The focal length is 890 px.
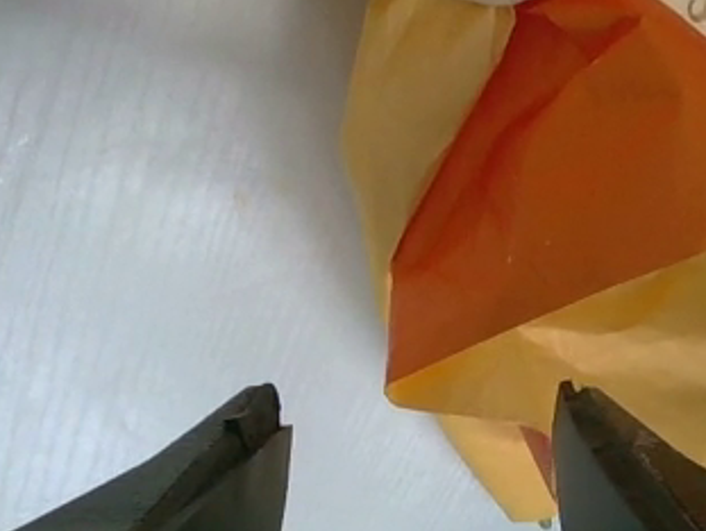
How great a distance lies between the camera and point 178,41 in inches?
8.07

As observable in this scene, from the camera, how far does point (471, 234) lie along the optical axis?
0.171 m

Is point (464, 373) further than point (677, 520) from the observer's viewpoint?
Yes

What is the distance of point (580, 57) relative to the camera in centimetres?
15.9

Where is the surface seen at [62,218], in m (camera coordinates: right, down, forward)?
(-0.068, -0.011, 0.217)

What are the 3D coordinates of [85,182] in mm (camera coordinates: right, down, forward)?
(-62, -19, 214)

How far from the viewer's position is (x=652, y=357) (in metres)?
0.252

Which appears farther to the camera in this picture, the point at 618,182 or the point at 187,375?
the point at 187,375

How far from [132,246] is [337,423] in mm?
100

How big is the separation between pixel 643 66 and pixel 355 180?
0.068 meters

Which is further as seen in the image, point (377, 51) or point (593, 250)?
point (377, 51)

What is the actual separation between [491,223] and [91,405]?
136 mm

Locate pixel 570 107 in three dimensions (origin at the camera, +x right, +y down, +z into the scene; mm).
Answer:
(39, -28, 159)

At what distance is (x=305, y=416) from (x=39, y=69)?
136 millimetres

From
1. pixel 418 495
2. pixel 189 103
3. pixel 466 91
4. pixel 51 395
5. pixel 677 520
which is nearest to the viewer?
pixel 677 520

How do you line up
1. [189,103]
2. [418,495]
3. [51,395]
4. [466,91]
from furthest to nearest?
[418,495] → [51,395] → [189,103] → [466,91]

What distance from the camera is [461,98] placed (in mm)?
177

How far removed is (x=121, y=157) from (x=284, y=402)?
99 mm

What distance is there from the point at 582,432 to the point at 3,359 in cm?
16.4

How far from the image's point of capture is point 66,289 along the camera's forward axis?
227 mm

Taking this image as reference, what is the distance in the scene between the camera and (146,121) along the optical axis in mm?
212

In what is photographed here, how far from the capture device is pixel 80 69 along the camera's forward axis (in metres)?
0.200

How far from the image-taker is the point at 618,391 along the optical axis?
0.254 metres
